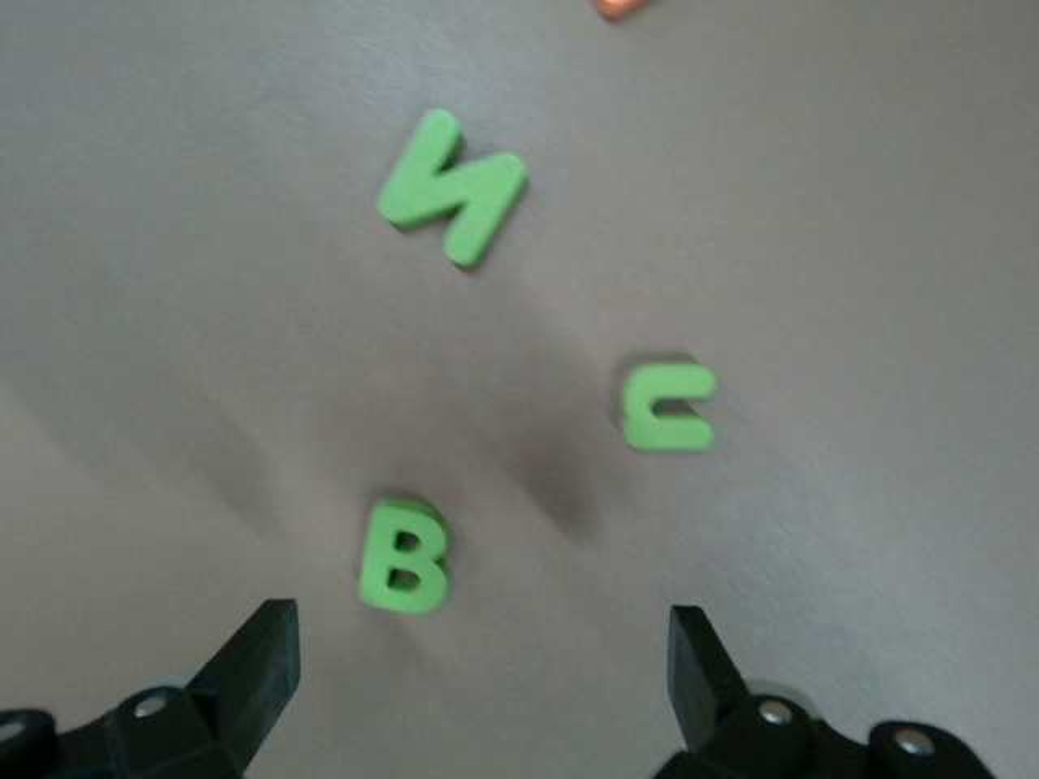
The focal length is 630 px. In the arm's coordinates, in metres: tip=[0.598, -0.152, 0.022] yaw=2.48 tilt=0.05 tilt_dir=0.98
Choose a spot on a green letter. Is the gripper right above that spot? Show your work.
Green letter: pixel (401, 567)
Going straight down, the gripper lands at: (490, 585)
Offset right in the picture ≈ -0.026 m
Offset up in the picture ≈ 0.009 m
Picture right, in the arm's axes = (cos(yaw), sin(yaw)) = (cos(2.48), sin(2.48)) = (-0.789, 0.614)
Picture up, in the arm's axes = (-sin(yaw), cos(yaw)) = (-0.614, -0.789)
Move = offset right × picture right + offset up × picture up = -0.026 × (-0.789, 0.614) + 0.009 × (-0.614, -0.789) = (0.015, -0.023) m
New position = tip + move = (0.598, -0.152) + (0.015, -0.023) = (0.613, -0.175) m
Distance to move = √(0.015² + (-0.023)²) = 0.027 m
Lined up (within 0.02 m)? 0.027 ≥ 0.02, so no
